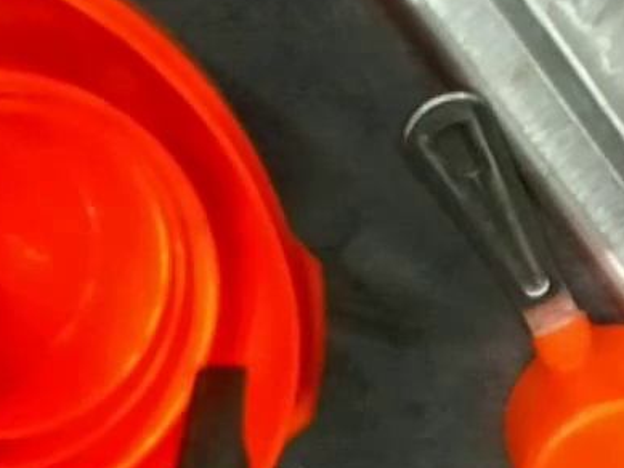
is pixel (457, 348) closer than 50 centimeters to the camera yes
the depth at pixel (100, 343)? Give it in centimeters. 24.3 centimeters
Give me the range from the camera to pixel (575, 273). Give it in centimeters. 28.7 centimeters
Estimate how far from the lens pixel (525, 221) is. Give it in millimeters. 279 millimeters
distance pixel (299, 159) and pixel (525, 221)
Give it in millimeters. 56 millimeters
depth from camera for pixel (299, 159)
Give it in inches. 10.7 inches
